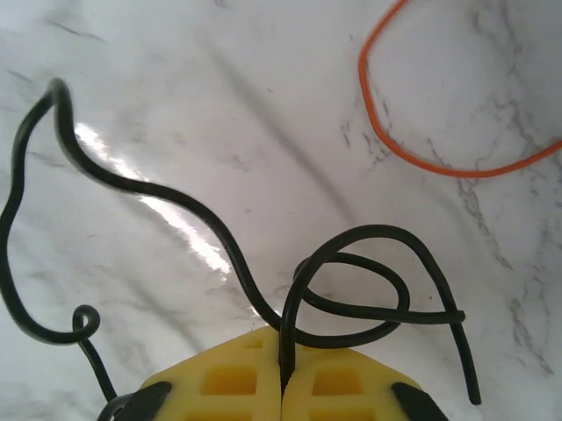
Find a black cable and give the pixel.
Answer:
[351,299]

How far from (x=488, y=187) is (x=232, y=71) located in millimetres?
80

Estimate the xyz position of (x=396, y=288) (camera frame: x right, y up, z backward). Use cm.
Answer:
(3.5, -2.2, -10.4)

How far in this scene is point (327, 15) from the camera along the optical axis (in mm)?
92

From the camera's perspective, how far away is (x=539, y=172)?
0.315 feet

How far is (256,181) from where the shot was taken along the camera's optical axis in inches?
4.08

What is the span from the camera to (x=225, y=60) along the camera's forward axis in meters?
0.097

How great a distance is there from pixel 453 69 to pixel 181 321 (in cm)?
11.2

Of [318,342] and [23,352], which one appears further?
[23,352]

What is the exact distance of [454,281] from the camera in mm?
105

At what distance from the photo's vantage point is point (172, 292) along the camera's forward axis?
11.4 cm

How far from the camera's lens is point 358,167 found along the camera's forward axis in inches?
3.94

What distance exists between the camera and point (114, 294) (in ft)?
0.382

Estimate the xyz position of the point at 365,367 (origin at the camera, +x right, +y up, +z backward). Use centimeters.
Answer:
(1.7, -3.1, -6.9)

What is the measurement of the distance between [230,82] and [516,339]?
118 millimetres

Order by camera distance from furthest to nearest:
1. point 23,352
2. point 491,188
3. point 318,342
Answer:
point 23,352 > point 491,188 > point 318,342

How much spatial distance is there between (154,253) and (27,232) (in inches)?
1.72

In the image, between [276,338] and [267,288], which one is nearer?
[276,338]
